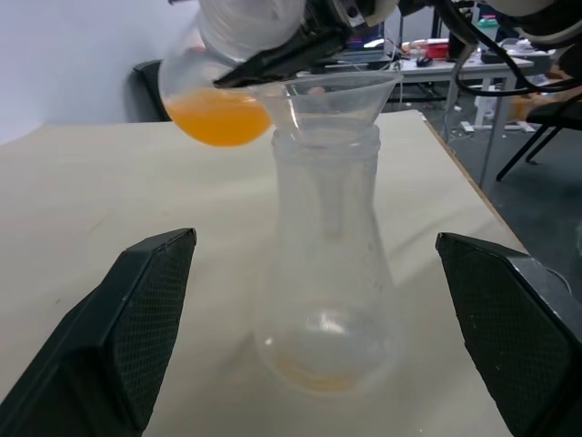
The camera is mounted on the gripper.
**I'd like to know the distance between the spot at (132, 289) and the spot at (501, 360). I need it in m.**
0.073 metres

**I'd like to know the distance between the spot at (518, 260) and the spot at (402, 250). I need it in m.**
0.225 metres

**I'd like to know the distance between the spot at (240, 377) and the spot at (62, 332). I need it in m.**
0.153 metres

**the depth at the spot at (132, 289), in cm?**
6.4 centimetres

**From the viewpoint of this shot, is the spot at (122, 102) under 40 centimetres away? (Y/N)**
N

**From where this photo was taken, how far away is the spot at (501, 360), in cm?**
7.1 centimetres

